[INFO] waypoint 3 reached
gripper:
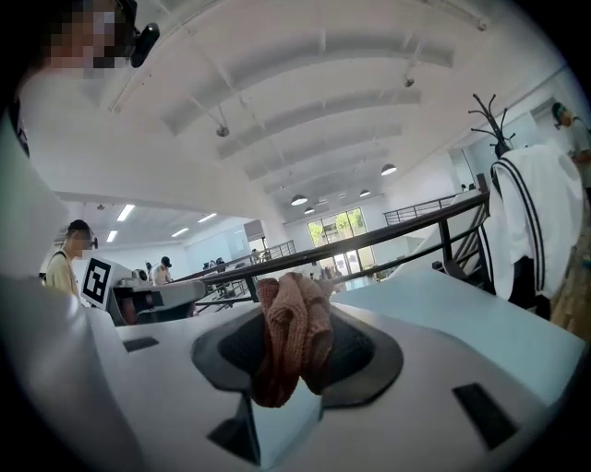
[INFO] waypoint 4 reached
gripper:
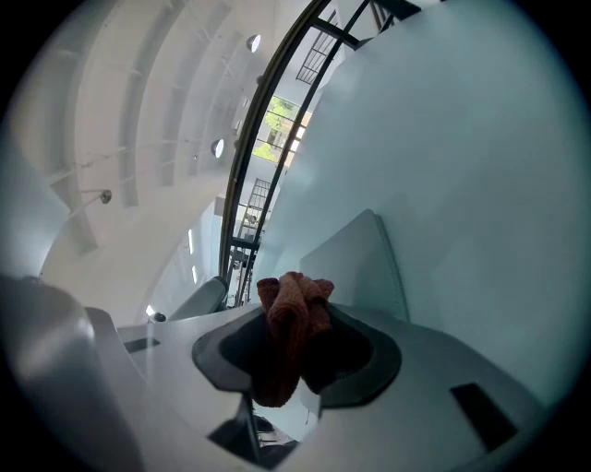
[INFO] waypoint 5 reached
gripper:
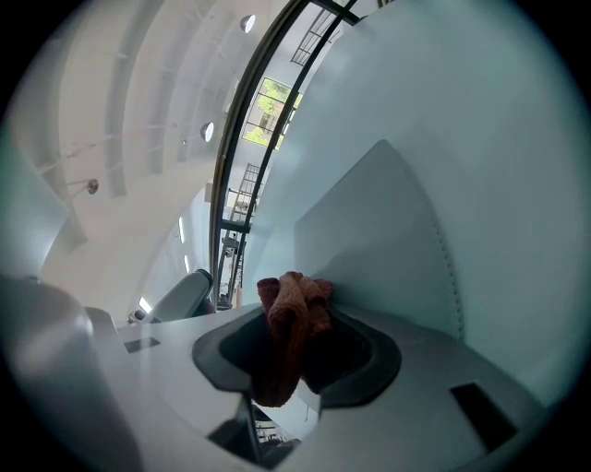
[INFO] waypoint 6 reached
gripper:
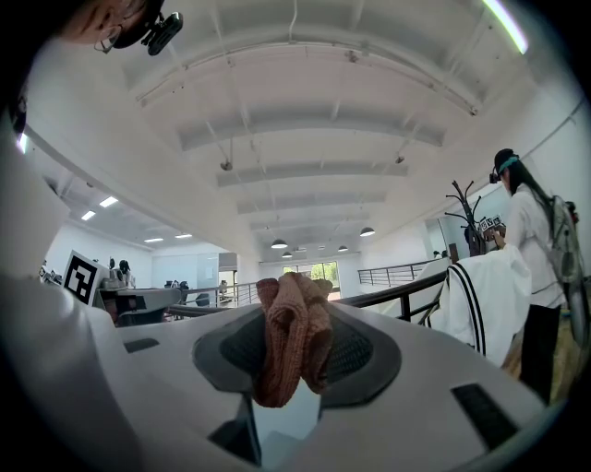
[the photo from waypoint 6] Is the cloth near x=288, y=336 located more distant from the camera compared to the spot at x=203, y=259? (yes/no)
no
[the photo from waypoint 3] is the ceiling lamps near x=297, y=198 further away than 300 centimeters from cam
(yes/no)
yes
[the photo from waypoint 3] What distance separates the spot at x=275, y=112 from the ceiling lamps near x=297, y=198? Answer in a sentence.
I get 235 centimeters.
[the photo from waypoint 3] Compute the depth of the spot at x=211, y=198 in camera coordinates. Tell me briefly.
Roughly 282 centimeters.
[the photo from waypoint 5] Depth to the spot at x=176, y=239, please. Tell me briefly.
Around 411 centimeters.
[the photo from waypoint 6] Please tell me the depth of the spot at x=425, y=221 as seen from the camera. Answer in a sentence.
The depth is 324 centimeters.
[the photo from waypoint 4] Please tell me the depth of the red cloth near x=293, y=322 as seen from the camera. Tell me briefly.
Looks like 7 centimeters.
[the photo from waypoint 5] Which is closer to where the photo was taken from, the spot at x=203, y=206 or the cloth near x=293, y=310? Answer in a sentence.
The closer one is the cloth near x=293, y=310.
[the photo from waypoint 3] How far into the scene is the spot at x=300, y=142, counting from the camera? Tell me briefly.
Looks like 347 centimeters.
